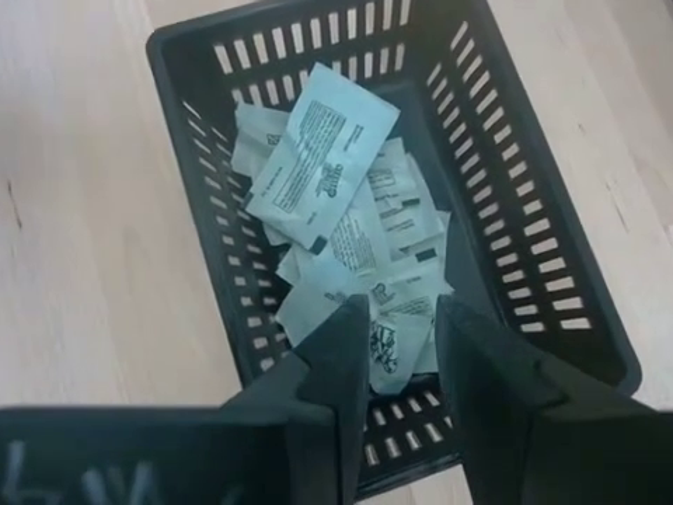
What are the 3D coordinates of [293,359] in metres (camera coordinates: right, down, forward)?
(-0.007, 0.017, 0.072)

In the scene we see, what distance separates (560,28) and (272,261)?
172 millimetres

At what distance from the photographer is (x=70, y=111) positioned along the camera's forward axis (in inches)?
7.93

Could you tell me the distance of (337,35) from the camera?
0.559 feet

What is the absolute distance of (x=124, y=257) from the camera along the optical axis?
19.1cm

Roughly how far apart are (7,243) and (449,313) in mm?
186

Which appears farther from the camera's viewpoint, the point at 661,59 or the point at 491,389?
the point at 661,59

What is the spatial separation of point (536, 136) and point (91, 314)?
18.0cm

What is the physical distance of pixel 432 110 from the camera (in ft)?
0.64

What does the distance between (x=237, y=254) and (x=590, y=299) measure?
114mm

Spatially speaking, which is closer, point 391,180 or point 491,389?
point 491,389

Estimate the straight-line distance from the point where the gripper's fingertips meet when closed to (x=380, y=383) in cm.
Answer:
7.1

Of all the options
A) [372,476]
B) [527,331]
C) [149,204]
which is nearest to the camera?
[372,476]

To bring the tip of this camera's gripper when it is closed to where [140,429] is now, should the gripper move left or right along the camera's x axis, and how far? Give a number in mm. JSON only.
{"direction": "left", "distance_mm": 30}

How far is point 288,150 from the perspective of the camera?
0.17m

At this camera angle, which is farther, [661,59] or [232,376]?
[661,59]

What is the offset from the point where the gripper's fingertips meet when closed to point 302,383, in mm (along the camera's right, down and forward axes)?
(-20, 0, -44)

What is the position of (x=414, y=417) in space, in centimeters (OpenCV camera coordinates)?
(2.7, 5.7, 15.7)

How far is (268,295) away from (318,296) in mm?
19

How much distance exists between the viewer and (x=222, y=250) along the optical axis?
5.56 inches

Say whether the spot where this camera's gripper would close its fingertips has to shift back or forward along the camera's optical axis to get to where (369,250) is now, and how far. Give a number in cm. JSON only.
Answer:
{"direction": "forward", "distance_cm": 6.7}

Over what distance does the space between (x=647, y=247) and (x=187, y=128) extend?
192 millimetres

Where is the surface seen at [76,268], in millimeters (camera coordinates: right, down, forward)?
(-106, 7, 190)

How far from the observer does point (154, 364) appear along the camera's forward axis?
18.4 cm

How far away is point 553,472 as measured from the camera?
0.06 meters

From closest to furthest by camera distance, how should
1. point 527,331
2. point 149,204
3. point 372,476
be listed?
point 372,476
point 527,331
point 149,204

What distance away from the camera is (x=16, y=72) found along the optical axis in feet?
0.67
